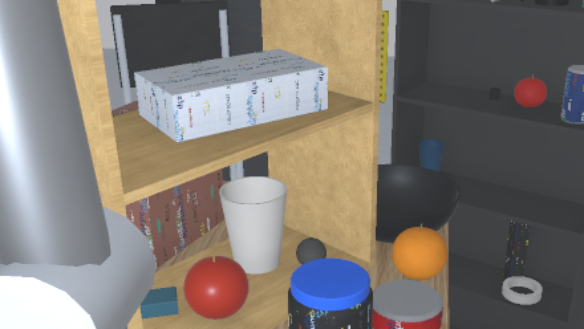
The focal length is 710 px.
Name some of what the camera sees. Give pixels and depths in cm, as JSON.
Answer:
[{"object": "can", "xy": [406, 311], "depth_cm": 78.1}, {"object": "jar", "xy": [331, 319], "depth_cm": 69.3}, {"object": "cup", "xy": [255, 220], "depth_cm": 87.0}, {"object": "ball", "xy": [311, 250], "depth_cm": 89.8}]

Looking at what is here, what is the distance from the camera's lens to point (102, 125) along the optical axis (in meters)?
0.588

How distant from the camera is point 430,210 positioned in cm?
105.3

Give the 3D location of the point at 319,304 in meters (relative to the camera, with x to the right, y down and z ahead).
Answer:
(0.027, 0.139, 0.693)

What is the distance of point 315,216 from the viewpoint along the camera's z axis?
3.215ft

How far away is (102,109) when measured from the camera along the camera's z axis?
58.5cm

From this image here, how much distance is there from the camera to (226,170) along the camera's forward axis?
2961 mm

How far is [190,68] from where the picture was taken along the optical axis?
81.0 cm

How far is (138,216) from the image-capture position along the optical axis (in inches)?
36.56

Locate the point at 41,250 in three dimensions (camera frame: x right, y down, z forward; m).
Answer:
(-0.171, 0.059, 0.487)

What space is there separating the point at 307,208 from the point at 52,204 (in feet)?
1.772

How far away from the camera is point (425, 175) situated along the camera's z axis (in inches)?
42.38
